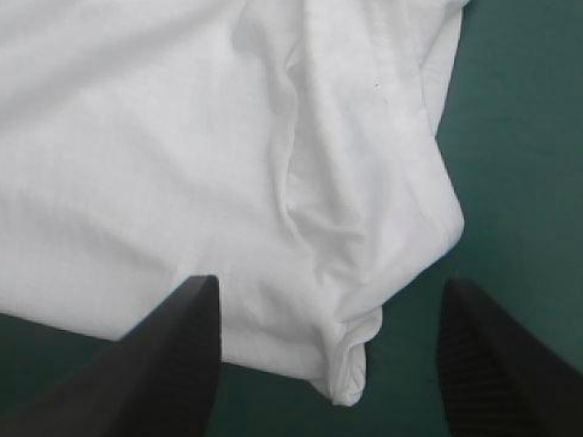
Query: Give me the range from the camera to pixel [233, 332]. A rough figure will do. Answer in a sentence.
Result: Measured from the camera, pixel [233, 332] is 29 cm away.
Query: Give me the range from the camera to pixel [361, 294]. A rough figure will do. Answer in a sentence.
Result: Measured from the camera, pixel [361, 294] is 25 cm away.
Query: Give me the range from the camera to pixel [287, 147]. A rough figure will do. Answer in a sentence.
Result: Measured from the camera, pixel [287, 147] is 28 cm away.
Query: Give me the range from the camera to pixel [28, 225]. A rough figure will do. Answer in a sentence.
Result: Measured from the camera, pixel [28, 225] is 31 cm away.
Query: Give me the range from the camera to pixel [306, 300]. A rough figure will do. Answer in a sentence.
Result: Measured from the camera, pixel [306, 300] is 26 cm away.
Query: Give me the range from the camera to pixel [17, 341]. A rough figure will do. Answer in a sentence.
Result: Measured from the camera, pixel [17, 341] is 32 cm away.
